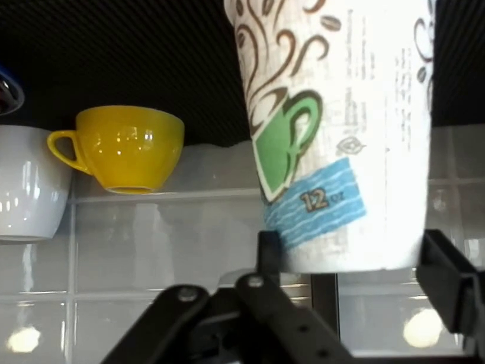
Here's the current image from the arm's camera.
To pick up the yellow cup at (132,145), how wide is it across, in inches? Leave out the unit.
2.9
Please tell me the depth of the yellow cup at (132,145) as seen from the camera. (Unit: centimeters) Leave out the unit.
35.7
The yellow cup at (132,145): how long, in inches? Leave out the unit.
4.5
